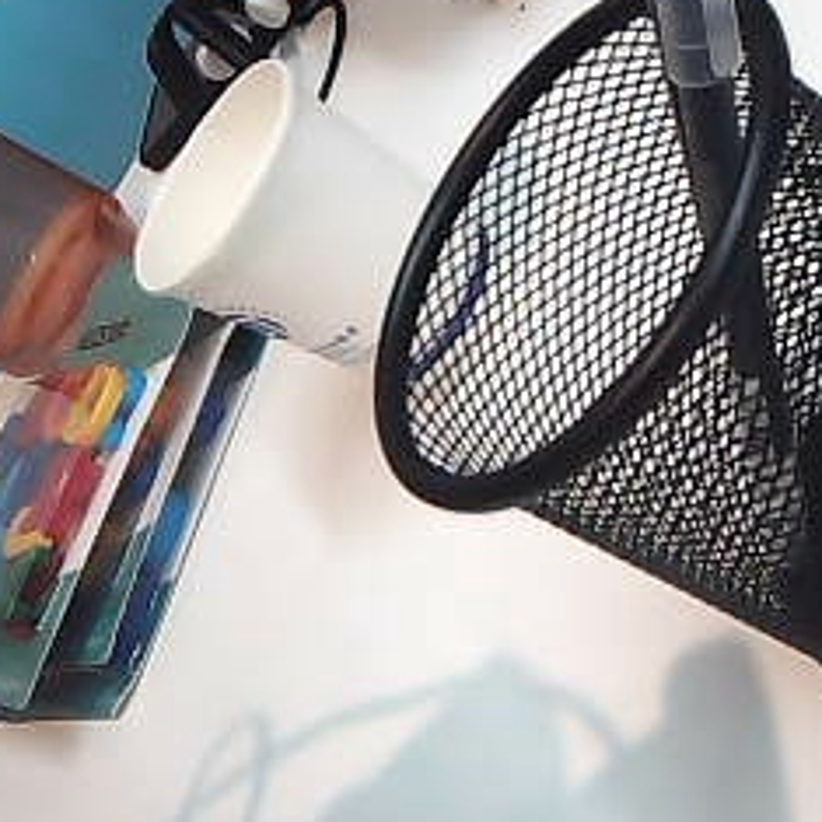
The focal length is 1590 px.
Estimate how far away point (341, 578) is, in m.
0.45
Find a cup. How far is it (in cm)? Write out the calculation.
Pixel: (281, 218)
Edges: (244, 319), (325, 107)
Apparent size = sqrt((325 - 244)^2 + (319 - 107)^2) = 227 px
Real size: about 6.0 cm
Depth = focal length * real size / apparent size = 1590 * 6.0 / 227 = 42.0 cm
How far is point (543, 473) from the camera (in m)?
0.21
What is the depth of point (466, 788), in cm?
35.9
